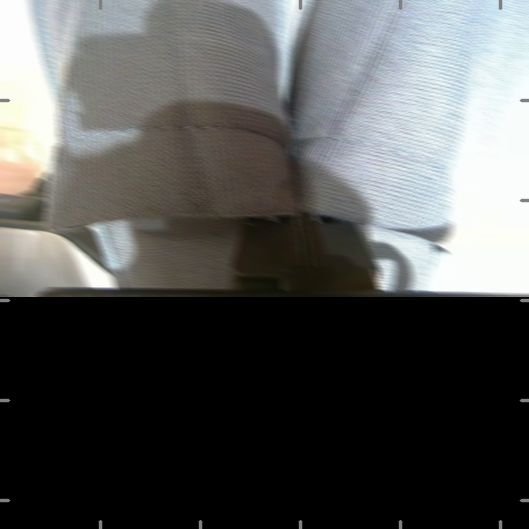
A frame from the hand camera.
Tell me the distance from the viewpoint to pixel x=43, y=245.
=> Roughly 272 mm
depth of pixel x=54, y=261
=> Roughly 276 mm
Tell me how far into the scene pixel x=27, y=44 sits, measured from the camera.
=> Roughly 469 mm
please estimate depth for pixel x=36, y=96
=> Roughly 486 mm
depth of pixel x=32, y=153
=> Roughly 503 mm
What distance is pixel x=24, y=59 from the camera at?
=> Roughly 475 mm
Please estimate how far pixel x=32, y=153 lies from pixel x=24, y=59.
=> Roughly 171 mm
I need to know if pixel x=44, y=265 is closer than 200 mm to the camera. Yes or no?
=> No
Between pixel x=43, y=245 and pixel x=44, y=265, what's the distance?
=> Roughly 23 mm
